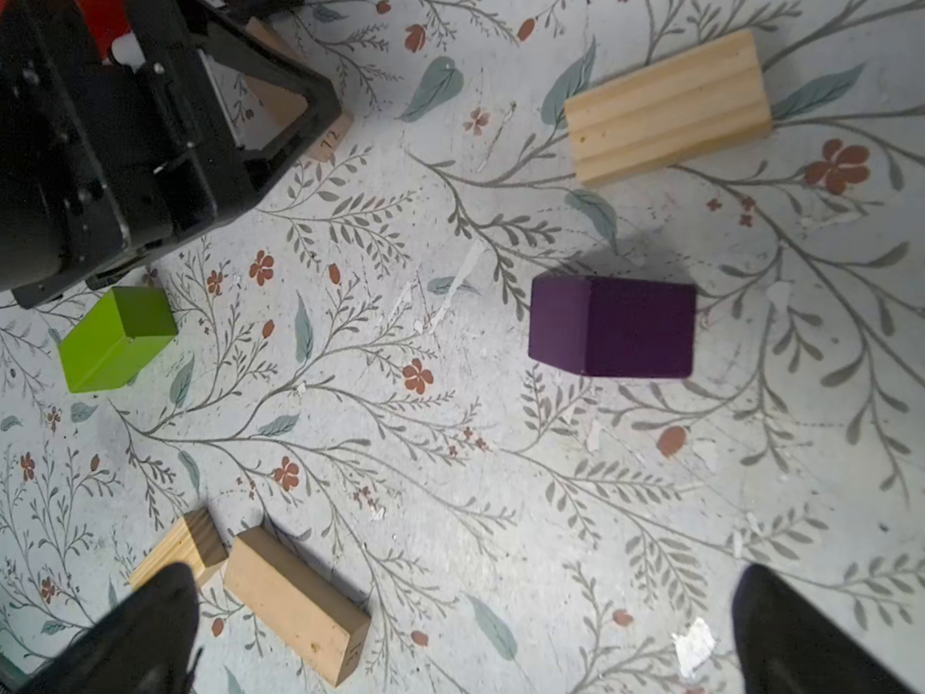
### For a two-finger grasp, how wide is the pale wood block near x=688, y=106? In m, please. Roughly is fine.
0.03

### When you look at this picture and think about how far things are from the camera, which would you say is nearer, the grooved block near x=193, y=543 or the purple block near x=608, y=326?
purple block

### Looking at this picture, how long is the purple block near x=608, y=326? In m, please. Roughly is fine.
0.06

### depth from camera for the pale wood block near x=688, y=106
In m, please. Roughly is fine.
0.17

